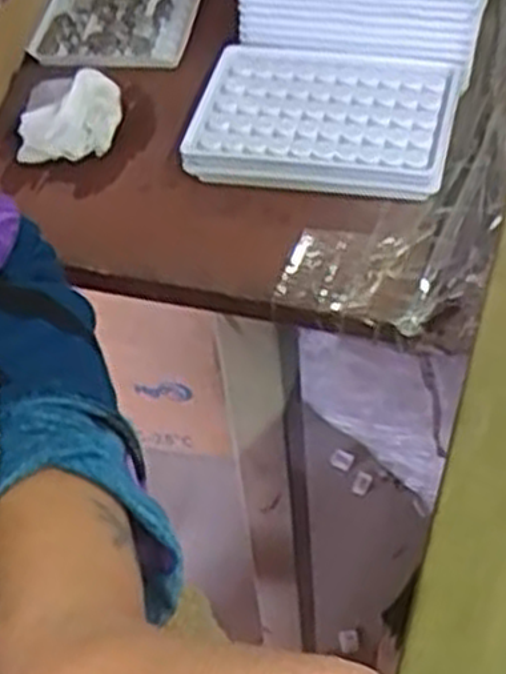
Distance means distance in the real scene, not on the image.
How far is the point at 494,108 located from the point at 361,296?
13.9 cm

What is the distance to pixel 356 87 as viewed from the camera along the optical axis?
0.536m

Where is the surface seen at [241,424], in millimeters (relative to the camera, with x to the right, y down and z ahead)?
(-7, 56, 633)

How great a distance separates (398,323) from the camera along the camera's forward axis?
453 millimetres

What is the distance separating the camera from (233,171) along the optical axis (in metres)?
0.512

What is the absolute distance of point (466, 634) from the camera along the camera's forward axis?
0.994 ft

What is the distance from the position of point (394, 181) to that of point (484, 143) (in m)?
0.058

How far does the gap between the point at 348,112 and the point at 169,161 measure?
0.096m

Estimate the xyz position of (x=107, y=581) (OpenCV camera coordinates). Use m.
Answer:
(-0.039, 0.065, 0.260)

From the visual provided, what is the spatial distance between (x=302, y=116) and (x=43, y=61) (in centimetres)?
17.2

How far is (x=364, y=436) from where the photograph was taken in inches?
47.53

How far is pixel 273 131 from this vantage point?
0.521 m

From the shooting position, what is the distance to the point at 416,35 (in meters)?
0.544

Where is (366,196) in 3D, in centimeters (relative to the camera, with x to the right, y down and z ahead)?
(5.6, -6.8, 49.9)

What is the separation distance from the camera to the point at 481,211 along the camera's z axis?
0.489 m

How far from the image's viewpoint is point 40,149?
0.533 metres

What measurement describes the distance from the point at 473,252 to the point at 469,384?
0.413 feet
